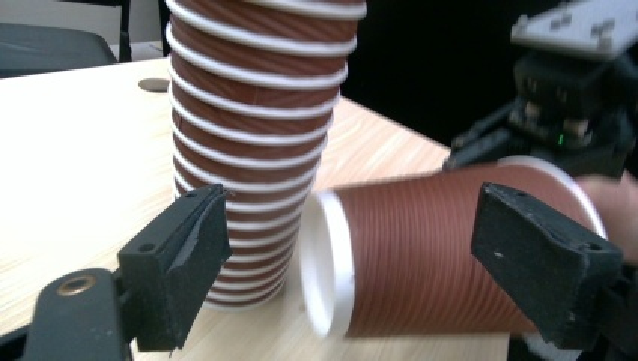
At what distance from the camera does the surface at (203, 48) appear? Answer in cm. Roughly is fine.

Approximately 13 centimeters.

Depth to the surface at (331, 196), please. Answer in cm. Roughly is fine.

Approximately 14 centimeters.

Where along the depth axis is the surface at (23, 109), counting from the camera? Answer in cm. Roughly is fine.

Approximately 36 centimeters.

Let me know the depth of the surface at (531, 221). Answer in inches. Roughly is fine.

Approximately 3 inches.

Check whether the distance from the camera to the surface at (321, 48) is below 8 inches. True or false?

True.

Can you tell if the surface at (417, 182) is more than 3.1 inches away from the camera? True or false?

True.

